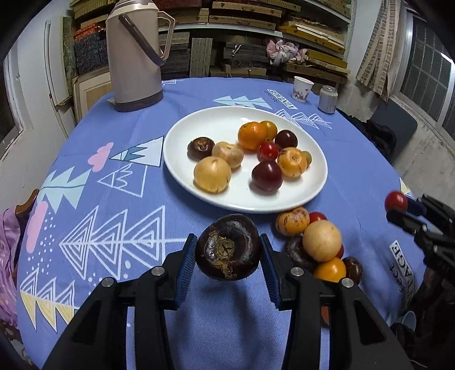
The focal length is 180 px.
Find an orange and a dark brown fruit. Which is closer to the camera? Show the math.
Orange: pixel (252, 134), depth ≈ 25.8 cm
Dark brown fruit: pixel (228, 248), depth ≈ 10.4 cm
Compare the depths: 10.4 < 25.8
Answer: dark brown fruit
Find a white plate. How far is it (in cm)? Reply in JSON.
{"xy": [220, 123], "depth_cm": 32.6}
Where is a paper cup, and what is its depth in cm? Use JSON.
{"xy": [302, 85], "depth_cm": 47.4}
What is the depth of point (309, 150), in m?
0.283
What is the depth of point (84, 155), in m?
0.264
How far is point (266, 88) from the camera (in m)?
0.569
